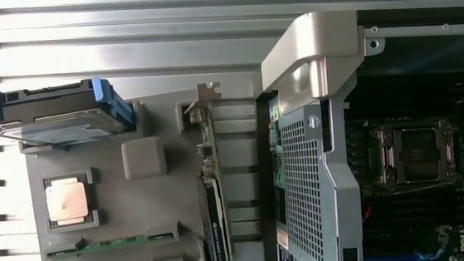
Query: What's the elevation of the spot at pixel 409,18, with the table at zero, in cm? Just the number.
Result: 16.8
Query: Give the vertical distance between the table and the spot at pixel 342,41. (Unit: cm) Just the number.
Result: 16.9
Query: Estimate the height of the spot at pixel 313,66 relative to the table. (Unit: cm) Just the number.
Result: 16.0
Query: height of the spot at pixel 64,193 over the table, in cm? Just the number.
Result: 2.1
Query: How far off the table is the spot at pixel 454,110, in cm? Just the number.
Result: 2.0
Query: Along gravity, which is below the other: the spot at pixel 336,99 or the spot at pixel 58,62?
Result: spot at pixel 58,62
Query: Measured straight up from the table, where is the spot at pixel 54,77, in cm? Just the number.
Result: 0.0
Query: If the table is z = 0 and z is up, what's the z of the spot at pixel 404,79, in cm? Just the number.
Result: 2.2
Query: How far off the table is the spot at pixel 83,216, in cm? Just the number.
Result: 1.9
